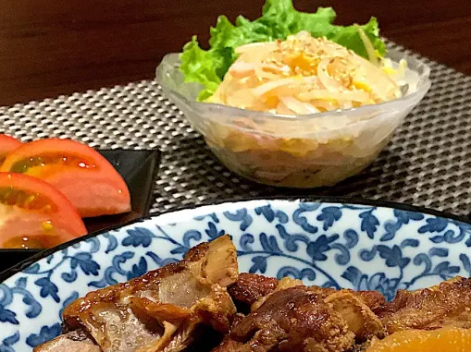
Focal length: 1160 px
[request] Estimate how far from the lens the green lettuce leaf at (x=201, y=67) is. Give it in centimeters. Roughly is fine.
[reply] 61
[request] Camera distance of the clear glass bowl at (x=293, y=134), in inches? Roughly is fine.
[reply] 21
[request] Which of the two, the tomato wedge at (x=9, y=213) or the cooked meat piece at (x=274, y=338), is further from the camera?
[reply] tomato wedge
